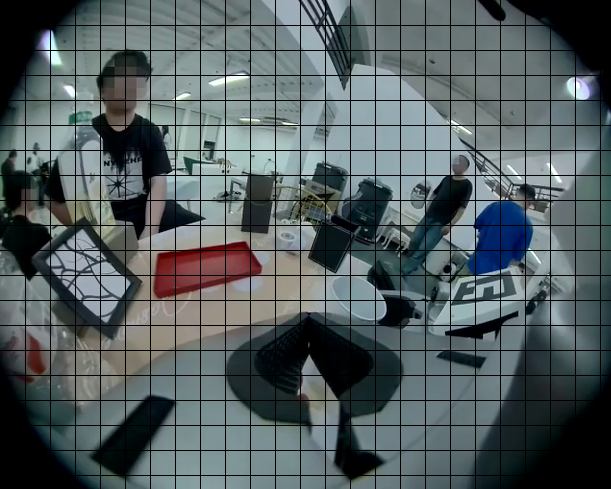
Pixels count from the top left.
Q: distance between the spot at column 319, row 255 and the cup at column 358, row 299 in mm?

182 millimetres

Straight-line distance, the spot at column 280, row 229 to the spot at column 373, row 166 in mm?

2810 millimetres

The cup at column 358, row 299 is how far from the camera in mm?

192 millimetres

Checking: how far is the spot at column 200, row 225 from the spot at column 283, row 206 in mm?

2248 millimetres

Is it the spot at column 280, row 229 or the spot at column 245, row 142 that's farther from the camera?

the spot at column 245, row 142

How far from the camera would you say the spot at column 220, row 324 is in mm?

173 millimetres

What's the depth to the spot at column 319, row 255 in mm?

362 millimetres

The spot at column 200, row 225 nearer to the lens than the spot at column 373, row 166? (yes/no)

yes

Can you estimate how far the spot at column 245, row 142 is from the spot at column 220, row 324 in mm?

5987 millimetres

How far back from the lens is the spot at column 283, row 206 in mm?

2514 millimetres

